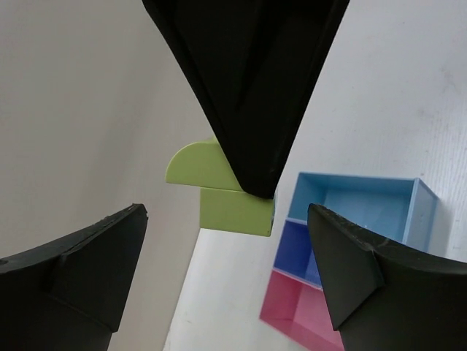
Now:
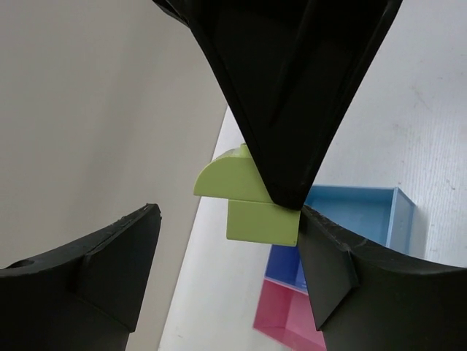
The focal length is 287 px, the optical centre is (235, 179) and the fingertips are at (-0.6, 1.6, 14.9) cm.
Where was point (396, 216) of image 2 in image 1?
[416, 210]
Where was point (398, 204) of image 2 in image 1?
[418, 196]
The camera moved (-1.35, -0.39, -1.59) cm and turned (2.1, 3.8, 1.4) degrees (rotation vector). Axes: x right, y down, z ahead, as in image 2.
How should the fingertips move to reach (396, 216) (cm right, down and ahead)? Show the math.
Same point in image 1: (416, 210)
Lens distortion: small
Without the rotation = (416, 210) rotated by (-2.1, -3.8, -1.4) degrees = (392, 215)
Parallax in x = 392 - 396 = -4 px, too small to triangulate
Depth by eye ≈ 33.1 cm
Right of the camera ≈ 18.8 cm
Down from the camera ≈ 4.3 cm
Offset = (right, down, depth) - fingertips = (18.8, 4.3, 33.1) - (-0.6, 1.6, 14.9) = (19.4, 2.7, 18.2) cm
Is that point where the fingertips would close? no
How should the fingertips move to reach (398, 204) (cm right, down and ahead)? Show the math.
Same point in image 1: (418, 196)
Lens distortion: small
Without the rotation = (418, 196) rotated by (-2.1, -3.8, -1.4) degrees = (393, 202)
Parallax in x = 393 - 398 = -5 px, too small to triangulate
Depth by eye ≈ 33.3 cm
Right of the camera ≈ 19.1 cm
Down from the camera ≈ 2.9 cm
Offset = (right, down, depth) - fingertips = (19.1, 2.9, 33.3) - (-0.6, 1.6, 14.9) = (19.7, 1.3, 18.4) cm
Is that point where the fingertips would close? no
